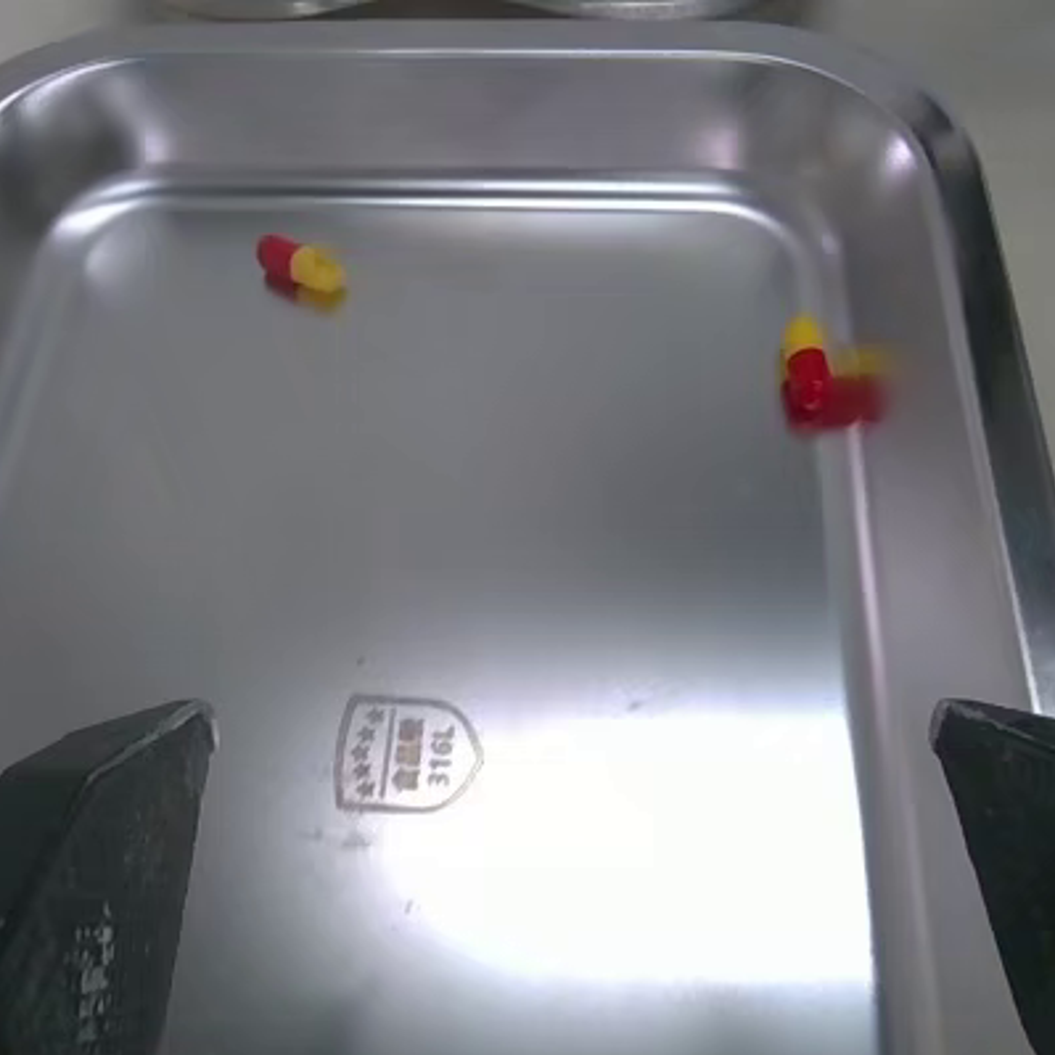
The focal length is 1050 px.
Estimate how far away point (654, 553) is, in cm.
18.6
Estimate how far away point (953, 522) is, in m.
0.166
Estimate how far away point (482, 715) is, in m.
0.173
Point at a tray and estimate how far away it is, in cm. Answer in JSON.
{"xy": [585, 958], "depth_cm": 15.3}
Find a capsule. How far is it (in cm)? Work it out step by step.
Pixel: (292, 263)
Endpoints: (258, 253), (344, 277)
Span in pixels = √((344 - 258)² + (277 - 253)²) = 89 px
Actual span ≈ 2.0 cm
Depth = focal length × actual span / span in pixels = 1050 × 2.0 / 89 = 23.6 cm
